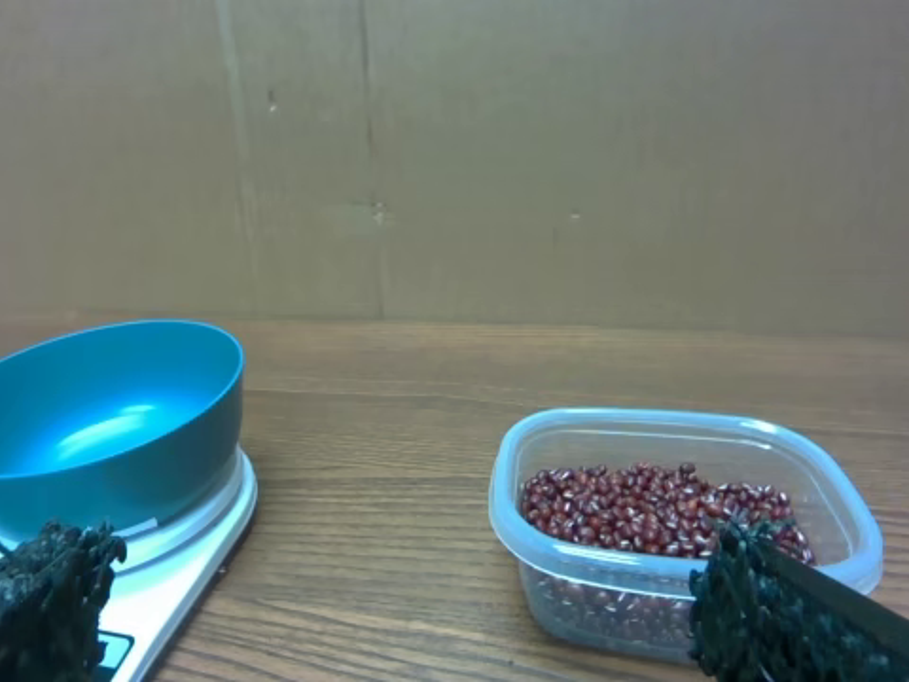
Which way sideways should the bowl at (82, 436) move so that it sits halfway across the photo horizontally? right
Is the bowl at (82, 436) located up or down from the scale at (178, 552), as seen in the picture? up
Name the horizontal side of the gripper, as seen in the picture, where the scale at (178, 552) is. left
